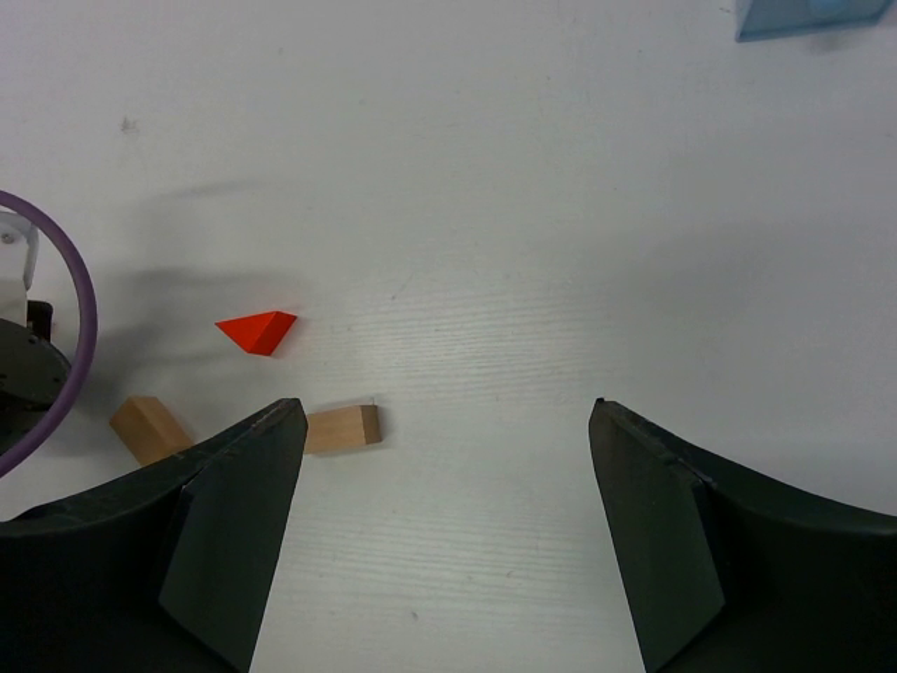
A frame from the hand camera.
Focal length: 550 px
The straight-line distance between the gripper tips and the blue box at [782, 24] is 313 mm.
